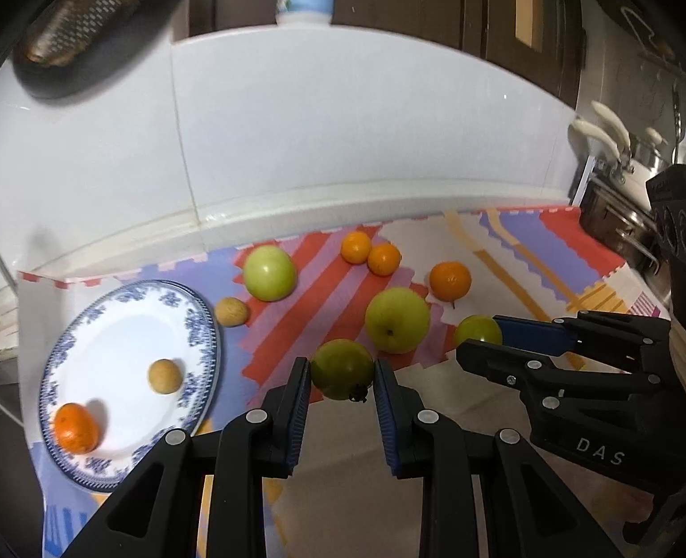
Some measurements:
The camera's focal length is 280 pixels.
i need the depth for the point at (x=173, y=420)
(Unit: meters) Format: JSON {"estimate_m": 0.142}
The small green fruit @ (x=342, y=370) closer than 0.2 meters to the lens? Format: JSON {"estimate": true}
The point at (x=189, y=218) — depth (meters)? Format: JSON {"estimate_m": 0.264}
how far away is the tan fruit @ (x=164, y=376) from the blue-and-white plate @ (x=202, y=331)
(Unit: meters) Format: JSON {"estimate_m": 0.052}
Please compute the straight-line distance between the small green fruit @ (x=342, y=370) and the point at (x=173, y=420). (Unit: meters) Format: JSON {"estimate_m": 0.136}
